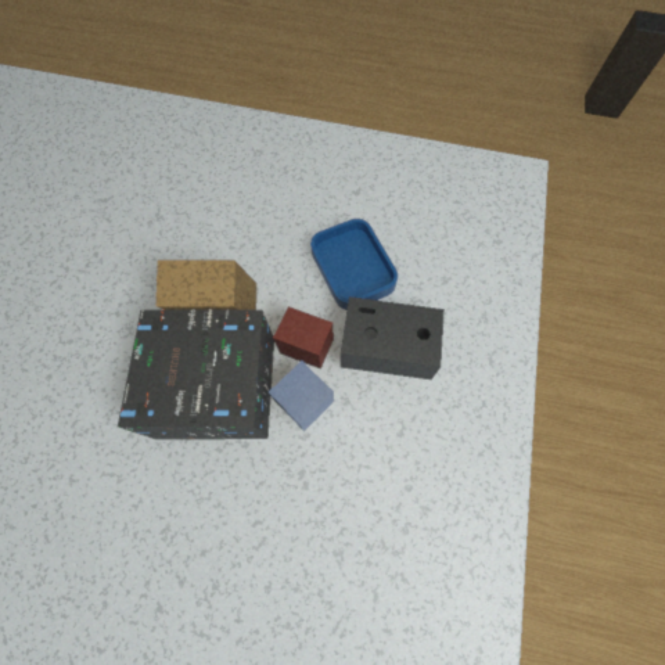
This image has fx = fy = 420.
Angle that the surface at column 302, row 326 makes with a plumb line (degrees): 90
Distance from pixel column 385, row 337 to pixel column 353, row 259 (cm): 12.7
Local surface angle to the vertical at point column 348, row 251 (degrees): 90
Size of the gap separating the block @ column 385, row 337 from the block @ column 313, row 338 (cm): 1.2
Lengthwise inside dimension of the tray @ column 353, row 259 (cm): 9.3
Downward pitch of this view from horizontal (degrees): 68
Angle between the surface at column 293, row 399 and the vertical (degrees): 90
